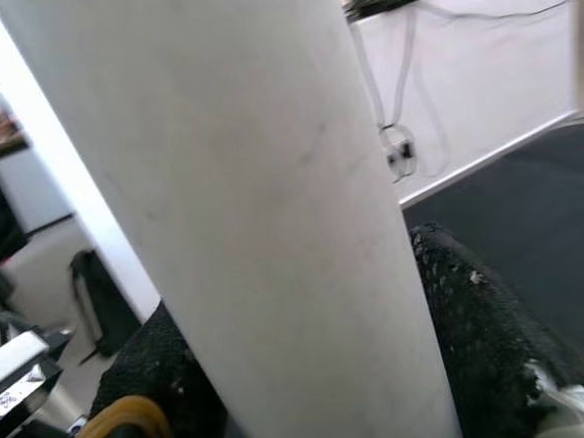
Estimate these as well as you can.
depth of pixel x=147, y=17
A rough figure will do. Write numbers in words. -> Fifty-two millimetres.
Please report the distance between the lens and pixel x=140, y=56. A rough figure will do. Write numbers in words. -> Fifty-three millimetres.
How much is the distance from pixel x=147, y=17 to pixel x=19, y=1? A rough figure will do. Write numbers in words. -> Eighteen millimetres.
